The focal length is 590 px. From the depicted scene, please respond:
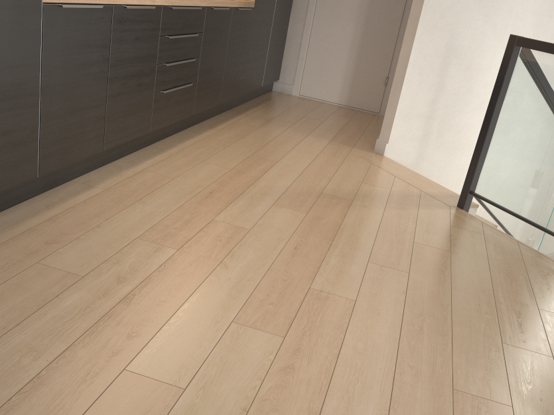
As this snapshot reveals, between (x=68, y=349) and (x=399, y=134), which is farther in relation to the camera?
(x=399, y=134)

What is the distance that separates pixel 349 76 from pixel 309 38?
21.2 inches

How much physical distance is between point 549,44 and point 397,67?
1334 mm

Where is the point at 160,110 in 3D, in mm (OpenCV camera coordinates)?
(-676, -563, 3440)

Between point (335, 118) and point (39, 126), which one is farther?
point (335, 118)

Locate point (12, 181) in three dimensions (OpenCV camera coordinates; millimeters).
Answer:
(-1026, -99, 2309)

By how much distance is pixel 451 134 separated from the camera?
15.0 ft

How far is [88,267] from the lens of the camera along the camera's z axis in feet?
6.82

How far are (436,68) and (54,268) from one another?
3138 millimetres

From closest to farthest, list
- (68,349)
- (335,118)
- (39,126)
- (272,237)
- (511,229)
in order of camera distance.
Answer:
(68,349) < (39,126) < (272,237) < (511,229) < (335,118)

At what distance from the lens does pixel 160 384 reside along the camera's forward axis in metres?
1.57

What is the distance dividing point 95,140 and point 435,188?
2.11 meters

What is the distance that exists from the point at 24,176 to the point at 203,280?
87 centimetres

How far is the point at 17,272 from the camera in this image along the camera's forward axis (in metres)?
1.97

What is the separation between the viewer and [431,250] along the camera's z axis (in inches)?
109

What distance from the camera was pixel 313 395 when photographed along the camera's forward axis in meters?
1.63

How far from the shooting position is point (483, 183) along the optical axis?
3.34 metres

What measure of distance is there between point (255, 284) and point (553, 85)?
189cm

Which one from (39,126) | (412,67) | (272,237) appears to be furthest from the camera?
(412,67)

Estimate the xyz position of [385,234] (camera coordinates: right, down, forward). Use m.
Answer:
(0.53, 0.13, 2.86)

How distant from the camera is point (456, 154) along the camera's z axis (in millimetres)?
4677

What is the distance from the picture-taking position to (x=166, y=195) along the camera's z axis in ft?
9.30
